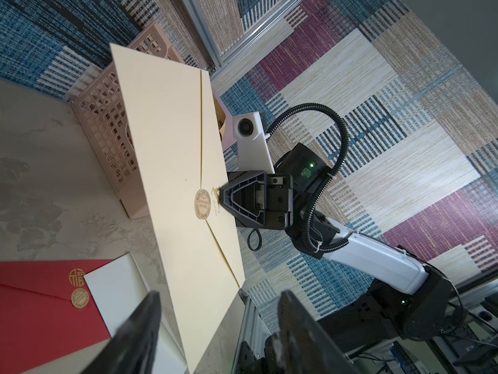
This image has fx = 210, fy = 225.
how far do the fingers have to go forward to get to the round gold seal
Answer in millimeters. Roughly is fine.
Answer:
101
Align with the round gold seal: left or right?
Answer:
left
